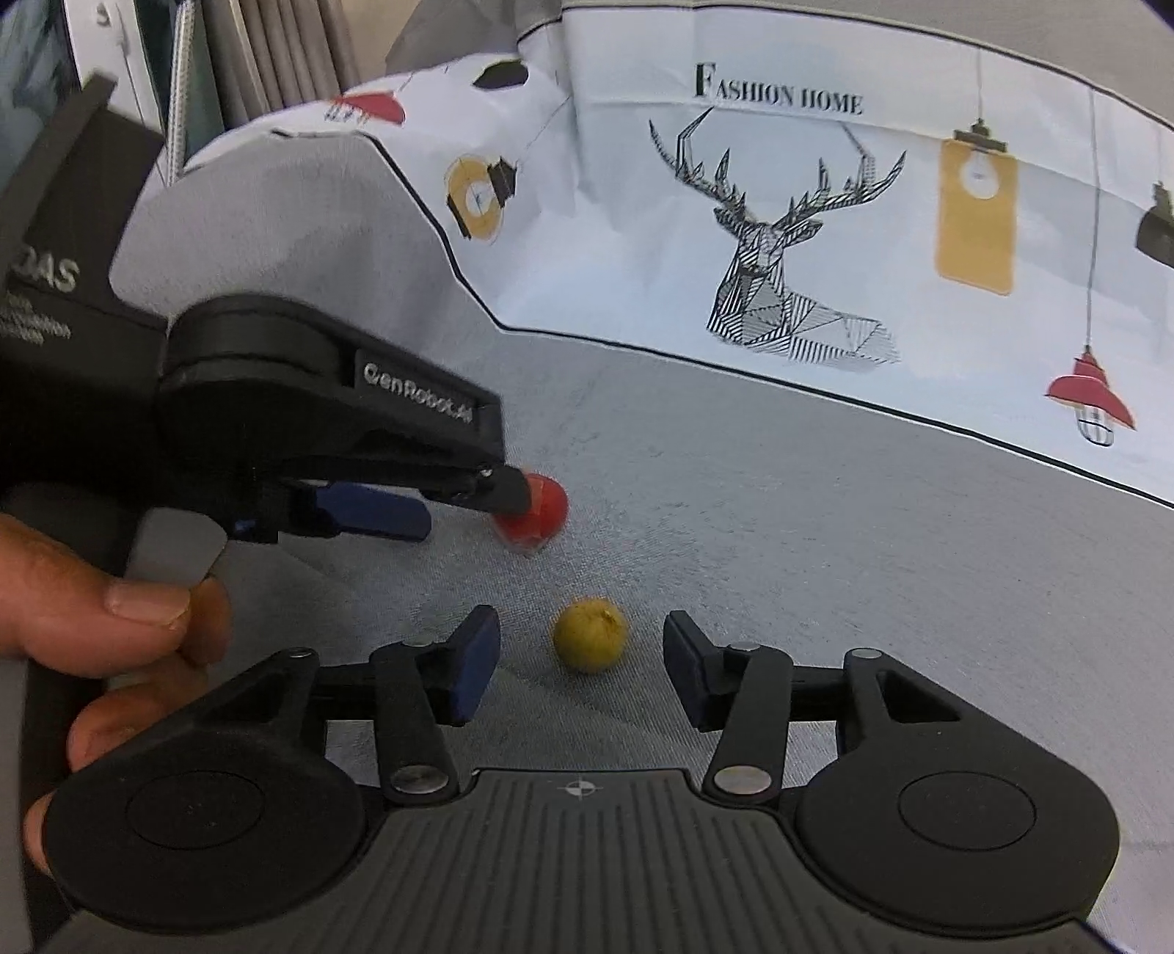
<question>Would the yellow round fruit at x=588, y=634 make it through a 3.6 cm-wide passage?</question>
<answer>yes</answer>
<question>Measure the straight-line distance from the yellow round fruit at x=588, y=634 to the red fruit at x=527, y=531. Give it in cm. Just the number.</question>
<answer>5.6</answer>
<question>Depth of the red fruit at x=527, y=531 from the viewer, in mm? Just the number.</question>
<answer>224</answer>
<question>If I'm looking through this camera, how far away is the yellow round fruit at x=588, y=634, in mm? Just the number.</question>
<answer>186</answer>
